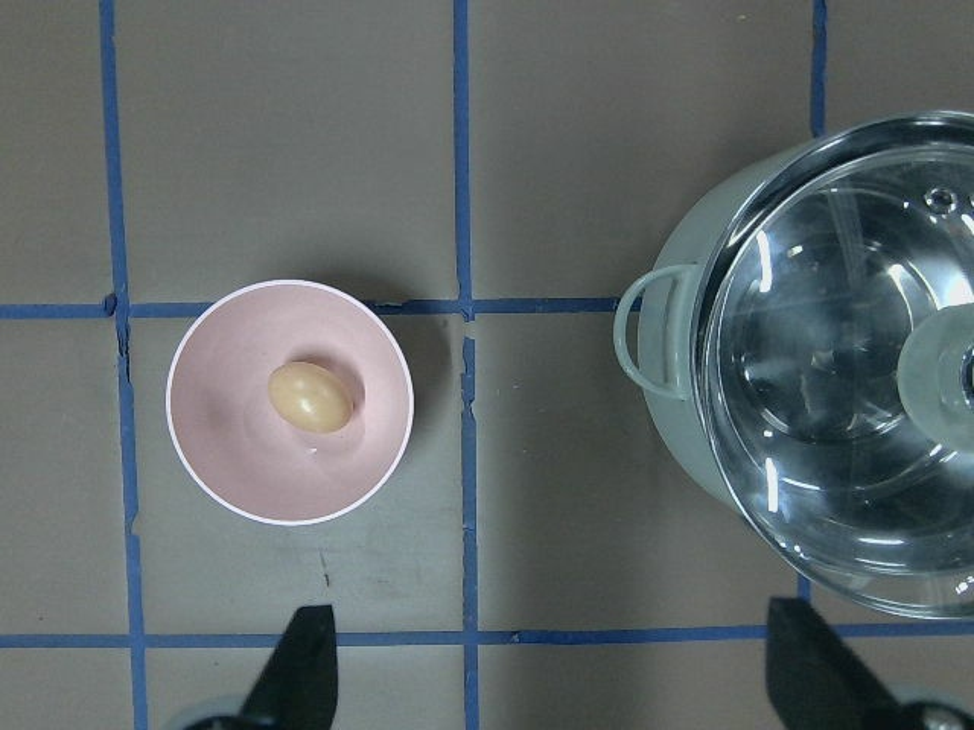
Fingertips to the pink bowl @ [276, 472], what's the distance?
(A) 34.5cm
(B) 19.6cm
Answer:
A
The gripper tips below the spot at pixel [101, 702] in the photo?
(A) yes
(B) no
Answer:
B
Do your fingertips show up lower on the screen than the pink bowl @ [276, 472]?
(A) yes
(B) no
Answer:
A
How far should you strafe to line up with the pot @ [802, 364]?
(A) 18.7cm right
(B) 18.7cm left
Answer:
A
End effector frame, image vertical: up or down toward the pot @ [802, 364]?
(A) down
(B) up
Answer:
B
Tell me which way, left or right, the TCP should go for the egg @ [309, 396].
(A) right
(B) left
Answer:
B
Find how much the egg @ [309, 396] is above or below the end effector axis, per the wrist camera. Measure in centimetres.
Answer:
0.6cm up
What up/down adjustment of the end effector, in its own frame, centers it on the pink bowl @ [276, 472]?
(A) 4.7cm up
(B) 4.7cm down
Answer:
B
